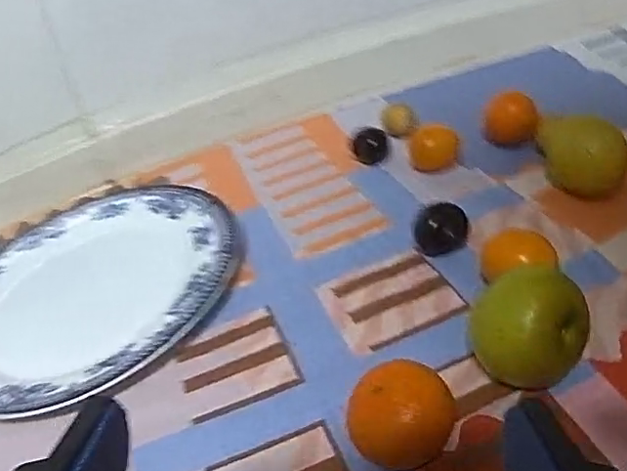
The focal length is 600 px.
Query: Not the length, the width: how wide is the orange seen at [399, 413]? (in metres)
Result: 0.040 metres
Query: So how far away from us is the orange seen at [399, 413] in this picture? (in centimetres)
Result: 20.7 centimetres
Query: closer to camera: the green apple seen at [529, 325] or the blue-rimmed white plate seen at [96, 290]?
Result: the green apple
